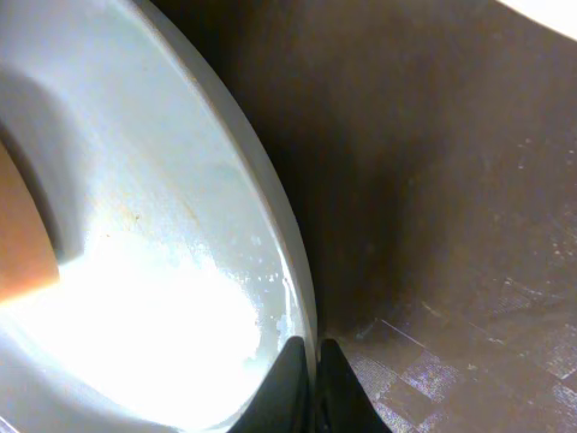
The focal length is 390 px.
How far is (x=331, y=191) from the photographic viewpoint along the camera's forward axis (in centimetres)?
8.7

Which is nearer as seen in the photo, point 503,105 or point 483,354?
point 503,105

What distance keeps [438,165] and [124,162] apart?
0.257 ft

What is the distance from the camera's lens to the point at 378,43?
0.071 m

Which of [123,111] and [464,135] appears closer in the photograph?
[464,135]

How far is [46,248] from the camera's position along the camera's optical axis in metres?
0.135

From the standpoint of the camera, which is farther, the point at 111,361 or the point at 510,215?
the point at 111,361

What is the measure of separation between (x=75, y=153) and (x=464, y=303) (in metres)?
0.108

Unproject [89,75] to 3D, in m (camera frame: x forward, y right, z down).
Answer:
(0.097, -0.048, -0.035)

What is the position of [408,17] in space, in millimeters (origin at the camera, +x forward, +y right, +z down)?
(68, 21, -35)

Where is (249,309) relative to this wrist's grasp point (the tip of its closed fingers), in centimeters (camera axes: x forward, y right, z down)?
(1.1, -1.6, -0.9)

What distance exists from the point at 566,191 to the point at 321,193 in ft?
0.156

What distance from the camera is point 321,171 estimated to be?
0.086m

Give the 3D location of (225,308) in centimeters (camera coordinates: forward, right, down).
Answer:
(11.0, -1.7, 2.6)

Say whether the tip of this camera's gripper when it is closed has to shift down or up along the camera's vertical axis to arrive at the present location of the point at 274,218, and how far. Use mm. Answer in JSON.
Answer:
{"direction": "up", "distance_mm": 34}

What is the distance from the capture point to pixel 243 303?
10.6 centimetres

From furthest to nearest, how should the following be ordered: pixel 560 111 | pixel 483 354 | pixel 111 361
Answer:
1. pixel 111 361
2. pixel 483 354
3. pixel 560 111

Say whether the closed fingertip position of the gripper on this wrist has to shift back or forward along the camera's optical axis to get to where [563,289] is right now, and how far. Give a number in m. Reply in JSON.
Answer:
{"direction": "back", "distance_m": 0.021}

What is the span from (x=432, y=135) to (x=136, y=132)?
0.230ft

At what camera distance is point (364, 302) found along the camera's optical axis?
9.5 centimetres

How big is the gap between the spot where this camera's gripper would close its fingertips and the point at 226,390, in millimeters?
45

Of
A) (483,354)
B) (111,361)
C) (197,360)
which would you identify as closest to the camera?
(483,354)

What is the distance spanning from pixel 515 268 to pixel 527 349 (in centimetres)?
2.0

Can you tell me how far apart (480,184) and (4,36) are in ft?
0.403

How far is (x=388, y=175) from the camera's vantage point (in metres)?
0.080

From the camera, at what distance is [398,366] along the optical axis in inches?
3.85

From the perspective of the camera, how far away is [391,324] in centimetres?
9.4
